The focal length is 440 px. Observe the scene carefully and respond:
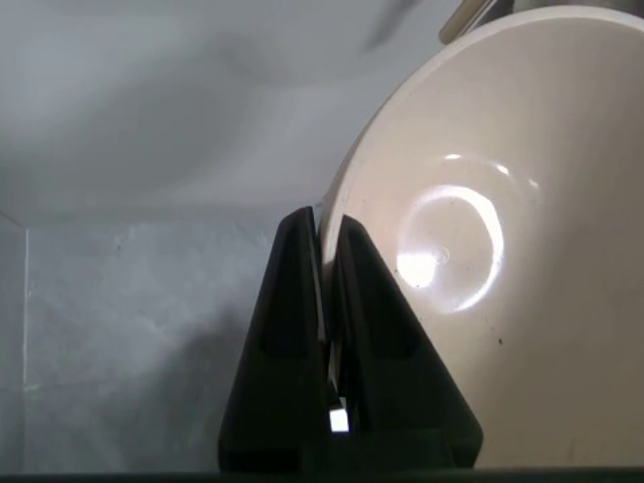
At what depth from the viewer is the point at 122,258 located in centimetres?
65.9

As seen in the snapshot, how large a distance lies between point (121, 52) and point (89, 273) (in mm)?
463

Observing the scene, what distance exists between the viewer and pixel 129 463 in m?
0.646

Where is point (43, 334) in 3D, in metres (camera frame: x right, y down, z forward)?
(-0.415, 0.139, 0.617)

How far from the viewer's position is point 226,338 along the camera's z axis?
0.708 meters

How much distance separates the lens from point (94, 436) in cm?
63.3

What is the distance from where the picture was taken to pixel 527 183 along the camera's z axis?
188 mm

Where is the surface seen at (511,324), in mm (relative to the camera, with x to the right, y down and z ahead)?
(81, 35, 194)

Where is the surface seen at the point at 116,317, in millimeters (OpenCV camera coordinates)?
(-320, 117, 654)

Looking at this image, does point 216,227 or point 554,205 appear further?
point 216,227

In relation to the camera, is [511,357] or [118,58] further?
[118,58]

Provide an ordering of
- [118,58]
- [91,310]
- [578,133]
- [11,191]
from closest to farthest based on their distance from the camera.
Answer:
1. [578,133]
2. [118,58]
3. [11,191]
4. [91,310]

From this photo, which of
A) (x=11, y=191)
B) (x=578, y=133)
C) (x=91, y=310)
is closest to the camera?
(x=578, y=133)

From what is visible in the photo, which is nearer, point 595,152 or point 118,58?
point 595,152

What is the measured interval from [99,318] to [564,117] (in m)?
0.664

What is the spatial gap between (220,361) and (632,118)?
0.649 metres

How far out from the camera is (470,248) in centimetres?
18.9

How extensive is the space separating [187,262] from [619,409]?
623 mm

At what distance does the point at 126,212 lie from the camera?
60.6 cm

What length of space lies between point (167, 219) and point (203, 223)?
0.062 m

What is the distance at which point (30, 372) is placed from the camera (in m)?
0.607

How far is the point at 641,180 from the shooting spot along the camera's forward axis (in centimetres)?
17.5

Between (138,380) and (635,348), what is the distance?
657mm
